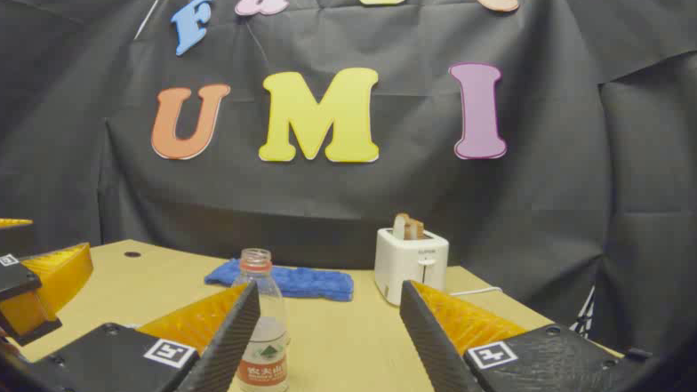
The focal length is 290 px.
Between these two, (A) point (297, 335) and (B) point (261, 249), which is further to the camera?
(B) point (261, 249)

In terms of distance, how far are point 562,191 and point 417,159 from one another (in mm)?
447

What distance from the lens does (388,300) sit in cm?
59.4

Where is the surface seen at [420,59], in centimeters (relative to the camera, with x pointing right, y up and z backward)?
(22.5, 45.7, -74.4)

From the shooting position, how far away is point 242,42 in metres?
0.84

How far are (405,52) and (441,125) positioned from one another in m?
0.29

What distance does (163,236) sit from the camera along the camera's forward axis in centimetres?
85.4

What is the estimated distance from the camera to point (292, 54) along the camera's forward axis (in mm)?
804

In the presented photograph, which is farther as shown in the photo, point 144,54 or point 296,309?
point 144,54

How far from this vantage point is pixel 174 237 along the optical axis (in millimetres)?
846

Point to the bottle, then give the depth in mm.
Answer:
(262, 331), 234 mm

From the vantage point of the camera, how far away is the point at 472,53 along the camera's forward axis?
701mm

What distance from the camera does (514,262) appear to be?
71.1 centimetres

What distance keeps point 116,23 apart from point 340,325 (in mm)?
1657

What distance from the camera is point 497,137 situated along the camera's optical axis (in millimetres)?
687

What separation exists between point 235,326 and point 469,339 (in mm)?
96

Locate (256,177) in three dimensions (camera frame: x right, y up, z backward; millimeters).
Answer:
(-268, 57, -800)

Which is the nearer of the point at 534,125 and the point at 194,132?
the point at 534,125

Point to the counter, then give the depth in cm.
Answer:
(350, 375), 33.7 cm
